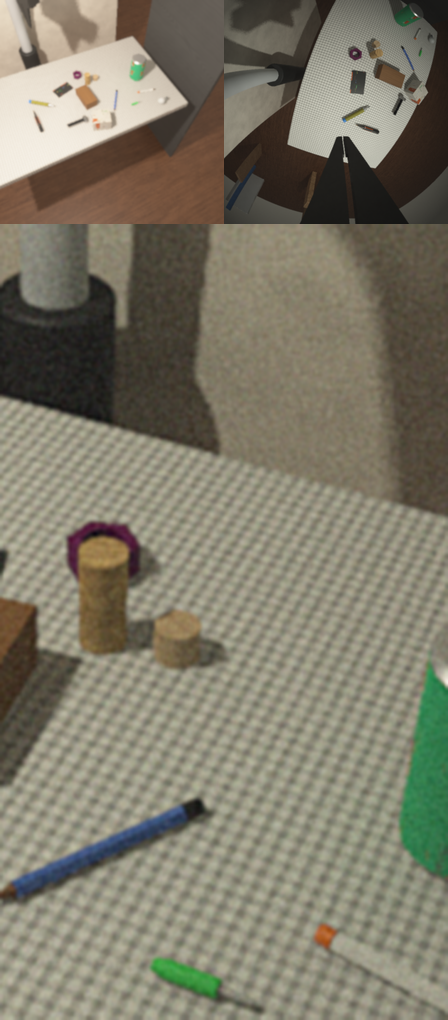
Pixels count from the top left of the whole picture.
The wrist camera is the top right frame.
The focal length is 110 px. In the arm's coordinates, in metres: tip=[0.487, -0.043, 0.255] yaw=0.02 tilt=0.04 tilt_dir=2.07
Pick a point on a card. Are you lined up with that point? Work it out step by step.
Card: pixel (357, 82)
Where the gripper would land: (335, 88)
Offset right in the image ~ 0.082 m
Offset up in the image ~ 0.025 m
Image right, in the arm's axes = (cos(yaw), sin(yaw)) = (cos(0.02), sin(0.02)) = (1.000, 0.020)
Image up, in the arm's axes = (-sin(yaw), cos(yaw)) = (-0.020, 1.000)
Move = offset right * image right + offset up * image up = 0.082 * (1.000, 0.020) + 0.025 * (-0.020, 1.000) = (0.082, 0.027) m
Goal = tip + move = (0.487, -0.043) + (0.082, 0.027) = (0.569, -0.016) m
Distance to move = sqrt(0.082**2 + 0.027**2) = 0.086 m
Lined up (within 0.02 m)? 0.086 >= 0.02, so no
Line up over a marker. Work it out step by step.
Marker: pixel (355, 114)
Where the gripper would land: (335, 88)
Offset right in the image ~ 0.071 m
Offset up in the image ~ -0.096 m
Image right, in the arm's axes = (cos(yaw), sin(yaw)) = (cos(0.02), sin(0.02)) = (1.000, 0.020)
Image up, in the arm's axes = (-sin(yaw), cos(yaw)) = (-0.020, 1.000)
Move = offset right * image right + offset up * image up = 0.071 * (1.000, 0.020) + (-0.096) * (-0.020, 1.000) = (0.073, -0.095) m
Goal = tip + move = (0.487, -0.043) + (0.073, -0.095) = (0.560, -0.138) m
Distance to move = sqrt(0.073**2 + (-0.095)**2) = 0.120 m
Lined up before the move (within 0.02 m)? 0.120 >= 0.02, so no
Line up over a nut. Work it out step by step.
Nut: pixel (357, 51)
Where the gripper would land: (335, 88)
Offset right in the image ~ 0.081 m
Offset up in the image ~ 0.136 m
Image right, in the arm's axes = (cos(yaw), sin(yaw)) = (cos(0.02), sin(0.02)) = (1.000, 0.020)
Image up, in the arm's axes = (-sin(yaw), cos(yaw)) = (-0.020, 1.000)
Move = offset right * image right + offset up * image up = 0.081 * (1.000, 0.020) + 0.136 * (-0.020, 1.000) = (0.078, 0.138) m
Goal = tip + move = (0.487, -0.043) + (0.078, 0.138) = (0.565, 0.095) m
Distance to move = sqrt(0.078**2 + 0.138**2) = 0.159 m
Lined up before the move (within 0.02 m)? 0.159 >= 0.02, so no
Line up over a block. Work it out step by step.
Block: pixel (390, 75)
Where the gripper would land: (335, 88)
Offset right in the image ~ 0.193 m
Offset up in the image ~ 0.057 m
Image right, in the arm's axes = (cos(yaw), sin(yaw)) = (cos(0.02), sin(0.02)) = (1.000, 0.020)
Image up, in the arm's axes = (-sin(yaw), cos(yaw)) = (-0.020, 1.000)
Move = offset right * image right + offset up * image up = 0.193 * (1.000, 0.020) + 0.057 * (-0.020, 1.000) = (0.192, 0.061) m
Goal = tip + move = (0.487, -0.043) + (0.192, 0.061) = (0.679, 0.018) m
Distance to move = sqrt(0.192**2 + 0.061**2) = 0.201 m
Lined up before the move (within 0.02 m)? 0.201 >= 0.02, so no
